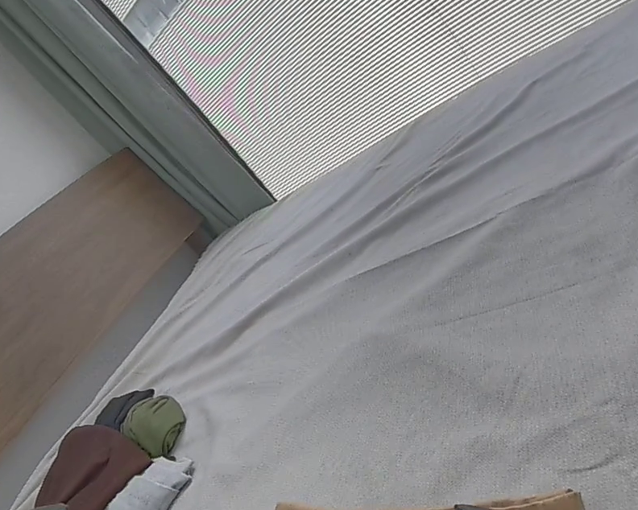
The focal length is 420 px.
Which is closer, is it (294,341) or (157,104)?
(294,341)

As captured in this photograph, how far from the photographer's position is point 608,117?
0.463 meters

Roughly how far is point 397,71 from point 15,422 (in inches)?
52.96

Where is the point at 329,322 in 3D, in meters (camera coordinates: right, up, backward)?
(0.014, -0.081, -0.509)

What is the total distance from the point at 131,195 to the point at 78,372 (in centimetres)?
62.6

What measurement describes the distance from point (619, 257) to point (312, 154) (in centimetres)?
113.1

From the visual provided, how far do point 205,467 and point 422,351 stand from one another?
0.276 meters

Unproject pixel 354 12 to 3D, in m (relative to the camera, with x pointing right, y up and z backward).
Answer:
(0.109, 0.666, -1.085)

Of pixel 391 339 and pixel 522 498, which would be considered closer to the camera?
pixel 522 498

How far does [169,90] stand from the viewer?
4.179 ft

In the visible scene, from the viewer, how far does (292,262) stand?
2.499ft

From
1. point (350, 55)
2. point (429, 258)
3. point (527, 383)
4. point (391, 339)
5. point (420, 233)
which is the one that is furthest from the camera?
point (350, 55)

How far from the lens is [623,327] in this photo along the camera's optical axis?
0.249 metres

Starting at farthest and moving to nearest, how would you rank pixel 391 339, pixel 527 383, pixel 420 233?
pixel 420 233, pixel 391 339, pixel 527 383

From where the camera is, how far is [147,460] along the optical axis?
455 millimetres

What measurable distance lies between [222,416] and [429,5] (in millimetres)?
1097

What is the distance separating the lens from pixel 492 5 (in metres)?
0.983

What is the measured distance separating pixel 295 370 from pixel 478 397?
23.9 centimetres

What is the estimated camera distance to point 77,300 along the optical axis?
1021mm

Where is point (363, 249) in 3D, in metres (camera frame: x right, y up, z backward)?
(0.065, 0.008, -0.613)

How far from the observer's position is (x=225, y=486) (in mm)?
373

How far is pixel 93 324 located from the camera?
3.367 ft
